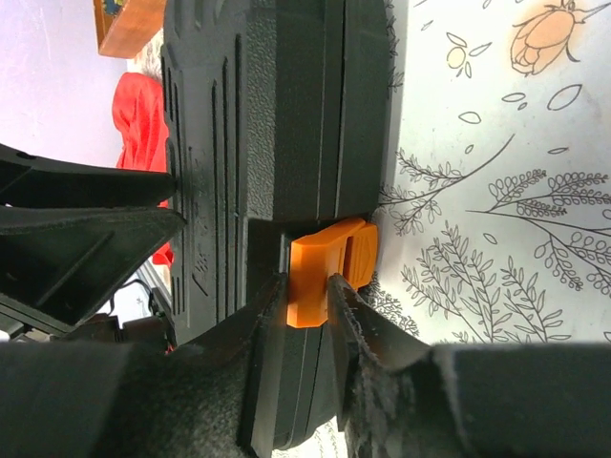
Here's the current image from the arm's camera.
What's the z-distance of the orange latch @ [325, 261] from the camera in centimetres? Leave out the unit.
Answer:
14.1
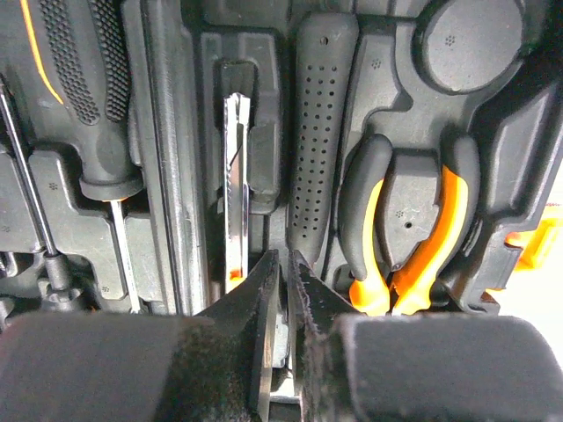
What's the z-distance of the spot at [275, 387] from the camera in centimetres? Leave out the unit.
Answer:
20.2
